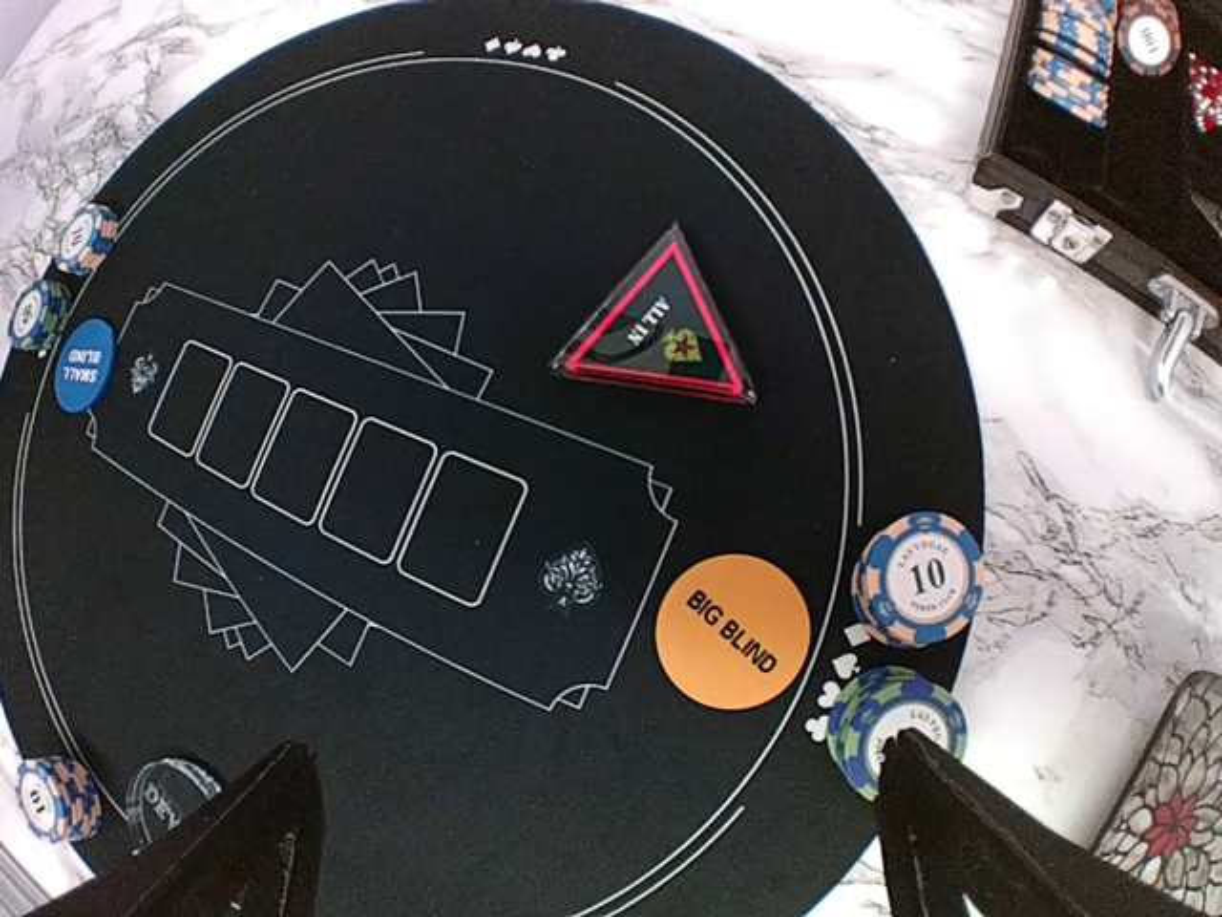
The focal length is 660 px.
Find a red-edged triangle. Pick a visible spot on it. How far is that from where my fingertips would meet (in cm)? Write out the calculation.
Where the fingertips would meet: at (602, 787), depth ≈ 9.4 cm
Red-edged triangle: at (659, 335), depth ≈ 21.8 cm
Ahead = object depth − fingertip depth = 21.8 − 9.4 = 12.4 cm
Right of the fingertips ≈ 2.0 cm
Down from the fingertips ≈ -9.2 cm
Straight-line distance = √(ahead² + right² + down²) = √(12.4² + 2.0² + (-9.2)²) = 15.6 cm
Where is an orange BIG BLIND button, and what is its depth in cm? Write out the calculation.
Position in the image: (732, 619)
Opposite edges: (663, 667), (801, 598)
Size in the image = √((801 − 663)² + (667 − 598)²) = 154 px
Actual size ≈ 4.9 cm
Depth = focal length × actual size / size in the image = 660 × 4.9 / 154 = 21.0 cm
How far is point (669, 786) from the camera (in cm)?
19.3
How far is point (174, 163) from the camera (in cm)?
28.2
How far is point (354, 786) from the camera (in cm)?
20.5
